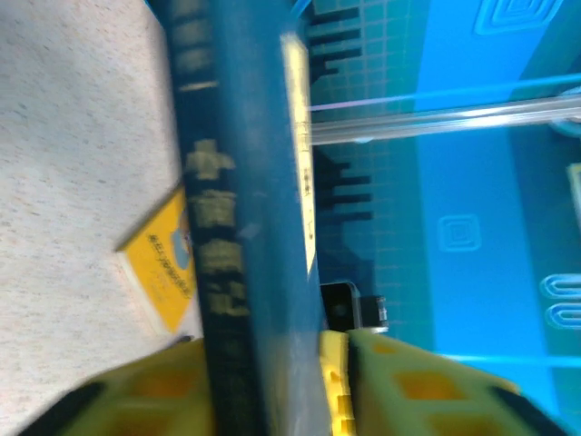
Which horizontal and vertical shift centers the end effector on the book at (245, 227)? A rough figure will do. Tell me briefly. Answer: Shift it 1 cm left and 5 cm up.
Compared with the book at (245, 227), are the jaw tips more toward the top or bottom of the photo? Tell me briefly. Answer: The jaw tips are nearer the bottom of the photo than the book at (245, 227).
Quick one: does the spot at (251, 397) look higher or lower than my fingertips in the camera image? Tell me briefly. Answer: In the camera image, the spot at (251, 397) appears lower than the fingertips.
